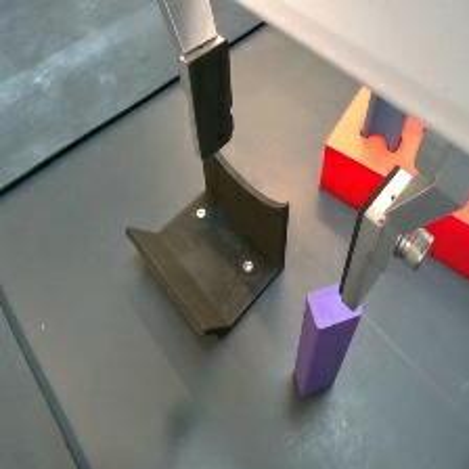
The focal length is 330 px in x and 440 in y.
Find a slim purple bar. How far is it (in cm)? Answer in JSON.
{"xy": [327, 327], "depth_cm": 20.7}
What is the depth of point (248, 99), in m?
0.470
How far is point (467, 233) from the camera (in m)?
0.313
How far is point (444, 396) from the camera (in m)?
0.288
